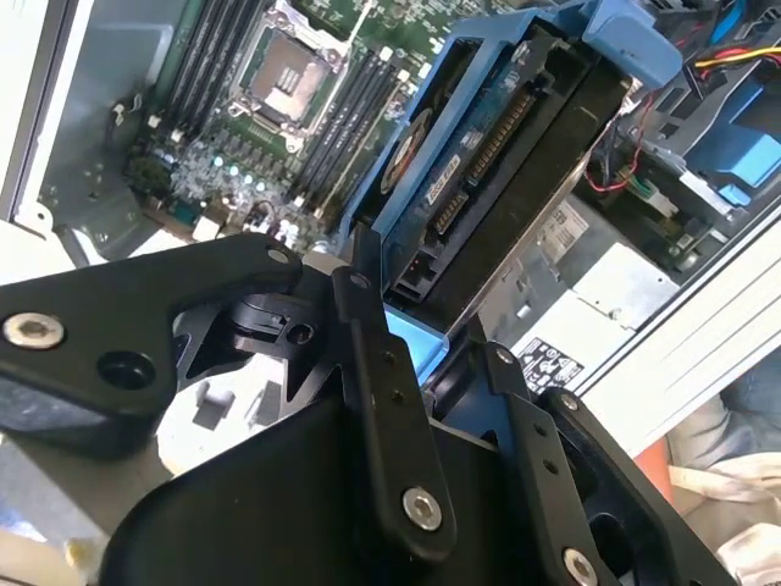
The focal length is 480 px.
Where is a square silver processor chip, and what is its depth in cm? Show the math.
Location: (291, 73)
Endpoints: (269, 106), (303, 47)
Apparent span = √((303 − 269)² + (106 − 47)²) = 68 px
True span ≈ 5.6 cm
Depth = focal length × true span ÷ apparent span = 480 × 5.6 ÷ 68 = 39.5 cm
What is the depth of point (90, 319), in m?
0.07
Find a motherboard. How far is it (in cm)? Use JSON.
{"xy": [277, 98], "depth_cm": 40.6}
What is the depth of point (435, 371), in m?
0.13
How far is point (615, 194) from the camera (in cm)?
41.3
